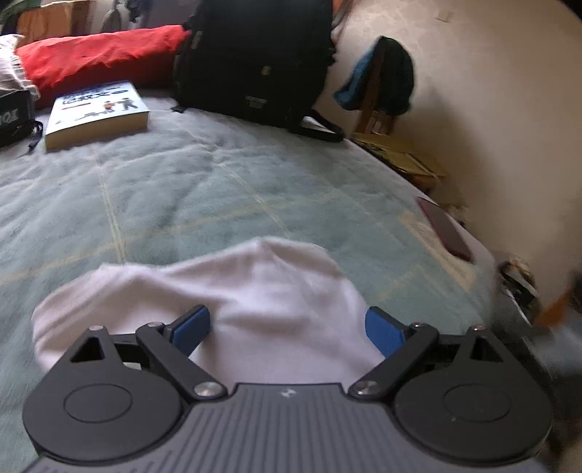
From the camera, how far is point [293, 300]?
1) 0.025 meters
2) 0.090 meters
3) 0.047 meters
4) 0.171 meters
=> 4
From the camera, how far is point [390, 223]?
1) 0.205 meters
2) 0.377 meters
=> 2
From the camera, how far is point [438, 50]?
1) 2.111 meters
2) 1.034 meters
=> 2
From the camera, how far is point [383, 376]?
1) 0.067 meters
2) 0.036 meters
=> 1
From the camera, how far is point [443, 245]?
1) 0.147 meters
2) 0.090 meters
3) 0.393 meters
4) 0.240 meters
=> 3
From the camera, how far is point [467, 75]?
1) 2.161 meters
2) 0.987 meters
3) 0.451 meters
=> 2
